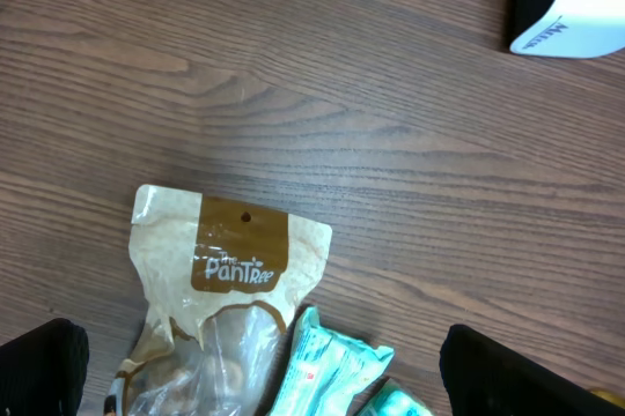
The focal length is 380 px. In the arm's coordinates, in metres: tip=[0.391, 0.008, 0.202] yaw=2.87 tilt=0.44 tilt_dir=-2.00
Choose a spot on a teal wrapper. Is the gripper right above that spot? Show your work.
Teal wrapper: at (335, 365)
Going straight down, the gripper lands at: (241, 254)
Gap right in the picture ≈ 0.070 m
Gap up in the picture ≈ -0.085 m
Picture right, in the arm's axes = (cos(yaw), sin(yaw)) = (cos(2.87), sin(2.87)) = (-0.963, 0.268)
Picture up, in the arm's axes = (-sin(yaw), cos(yaw)) = (-0.268, -0.963)
Move = gap right × picture right + gap up × picture up = 0.070 × (-0.963, 0.268) + (-0.085) × (-0.268, -0.963) = (-0.045, 0.101) m
New position = tip + move = (0.391, 0.008) + (-0.045, 0.101) = (0.346, 0.109) m
Distance to move = √((-0.045)² + 0.101²) = 0.111 m
Lined up (within 0.02 m)? 0.111 ≥ 0.02, so no
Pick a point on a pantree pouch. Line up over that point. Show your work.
Pantree pouch: at (229, 255)
Going straight down, the gripper lands at: (241, 254)
Gap right in the picture ≈ -0.008 m
Gap up in the picture ≈ -0.001 m
Picture right, in the arm's axes = (cos(yaw), sin(yaw)) = (cos(2.87), sin(2.87)) = (-0.963, 0.268)
Picture up, in the arm's axes = (-sin(yaw), cos(yaw)) = (-0.268, -0.963)
Move = gap right × picture right + gap up × picture up = -0.008 × (-0.963, 0.268) + (-0.001) × (-0.268, -0.963) = (0.008, -0.001) m
New position = tip + move = (0.391, 0.008) + (0.008, -0.001) = (0.399, 0.007) m
Distance to move = √(0.008² + (-0.001)²) = 0.008 m
Lined up already (within 0.02 m)? 0.008 < 0.02, so yes
